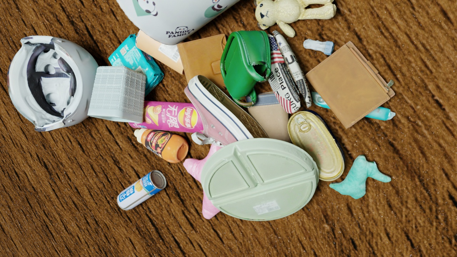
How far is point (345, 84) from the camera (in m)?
0.59
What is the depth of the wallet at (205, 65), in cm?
69.4
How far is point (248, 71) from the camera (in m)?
0.60
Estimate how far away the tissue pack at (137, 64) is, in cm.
78.3
